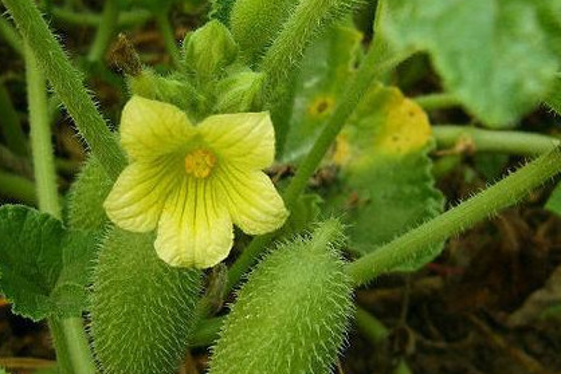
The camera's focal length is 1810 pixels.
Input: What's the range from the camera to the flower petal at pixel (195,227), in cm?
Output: Its depth is about 31.9 cm.
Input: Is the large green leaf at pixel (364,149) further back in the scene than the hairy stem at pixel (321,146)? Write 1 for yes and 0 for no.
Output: 1
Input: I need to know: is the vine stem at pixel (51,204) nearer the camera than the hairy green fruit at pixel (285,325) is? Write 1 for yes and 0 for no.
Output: 0
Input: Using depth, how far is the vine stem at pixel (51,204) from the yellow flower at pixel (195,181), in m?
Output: Around 0.054 m, point to point.
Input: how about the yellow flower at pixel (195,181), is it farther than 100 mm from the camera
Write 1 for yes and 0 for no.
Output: 1
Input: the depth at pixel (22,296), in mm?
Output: Maybe 327 mm.
